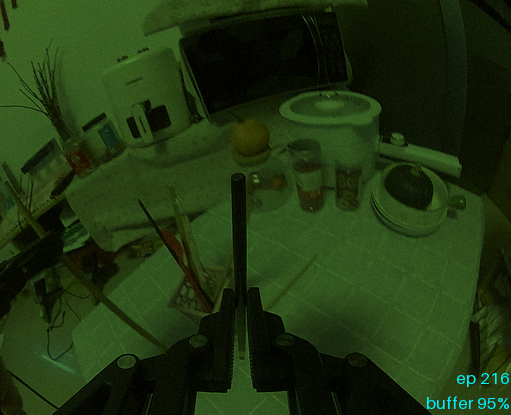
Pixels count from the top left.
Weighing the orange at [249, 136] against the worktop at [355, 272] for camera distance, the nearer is the worktop.
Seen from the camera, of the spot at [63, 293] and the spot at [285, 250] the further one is the spot at [63, 293].
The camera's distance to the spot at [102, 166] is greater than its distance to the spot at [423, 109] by 0.099 m.
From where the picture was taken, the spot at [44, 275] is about 0.766 m away.
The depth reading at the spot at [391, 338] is 0.258 m.
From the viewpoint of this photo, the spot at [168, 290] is 0.413 m away.
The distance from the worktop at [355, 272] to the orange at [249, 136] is 0.311 m.
